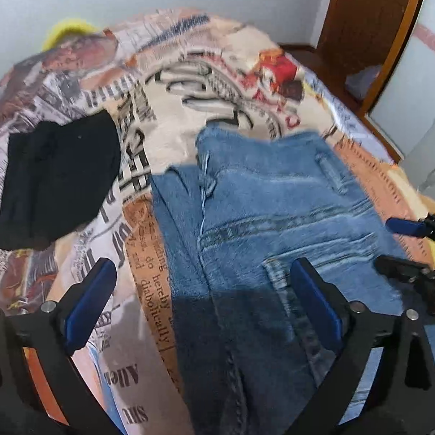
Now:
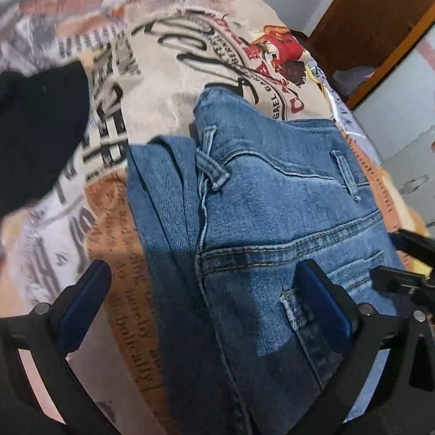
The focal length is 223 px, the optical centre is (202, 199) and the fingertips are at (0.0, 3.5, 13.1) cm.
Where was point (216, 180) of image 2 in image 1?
[208, 187]
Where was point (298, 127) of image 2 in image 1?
[281, 142]
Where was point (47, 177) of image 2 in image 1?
[92, 206]
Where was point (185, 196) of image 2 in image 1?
[190, 203]
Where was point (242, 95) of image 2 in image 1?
[238, 125]
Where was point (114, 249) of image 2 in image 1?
[145, 249]
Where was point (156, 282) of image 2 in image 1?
[173, 268]
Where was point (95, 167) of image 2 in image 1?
[129, 193]
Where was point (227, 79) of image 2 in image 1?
[224, 113]
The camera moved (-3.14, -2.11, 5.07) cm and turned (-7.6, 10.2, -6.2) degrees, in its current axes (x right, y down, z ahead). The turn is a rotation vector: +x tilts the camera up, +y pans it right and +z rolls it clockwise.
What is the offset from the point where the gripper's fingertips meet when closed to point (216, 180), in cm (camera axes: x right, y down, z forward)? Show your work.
Same point in image 1: (208, 187)
Lens distortion: small
With the camera's turn undone = (208, 187) rotated by (7.6, -10.2, 6.2) degrees = (171, 155)
Shift in x = 171 - 216 = -45 px
Pixels from centre = 171 - 202 = -31 px
Depth = (focal length * move right - pixels from centre * move ahead) / shift = (223 * (-3.14) - (-31) * 5.07) / (-45) = (-700.22 - (-157.17)) / (-45) = -543.05 / (-45) = 12.1 cm
Right of the camera = (x - centre x) * depth / focal length = (216 - 202) * 12.1 / 223 = 0.8 cm
Down from the camera = (y - centre y) * depth / focal length = (180 - 199) * 12.1 / 223 = -1.0 cm
From the fingertips = (right, down, depth) - fingertips = (0.8, -1.0, 12.1) - (0.0, 3.5, 13.1) = (0.8, -4.5, -1.0) cm
Between the fingers? no
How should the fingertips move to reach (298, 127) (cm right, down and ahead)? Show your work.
Same point in image 1: (281, 142)
Lens distortion: noticeable, but triangulation still works here
With the camera's turn undone = (281, 142) rotated by (7.6, -10.2, 6.2) degrees = (248, 120)
Shift in x = 248 - 298 = -50 px
Pixels from centre = 248 - 202 = 46 px
Depth = (focal length * move right - pixels from centre * move ahead) / shift = (223 * (-3.14) - 46 * 5.07) / (-50) = (-700.22 - 233.22) / (-50) = -933.44 / (-50) = 18.7 cm
Right of the camera ≈ 9.0 cm
Down from the camera ≈ -6.7 cm
From the fingertips = (right, down, depth) - fingertips = (9.0, -6.7, 18.7) - (0.0, 3.5, 13.1) = (9.0, -10.2, 5.6) cm
Between the fingers? no
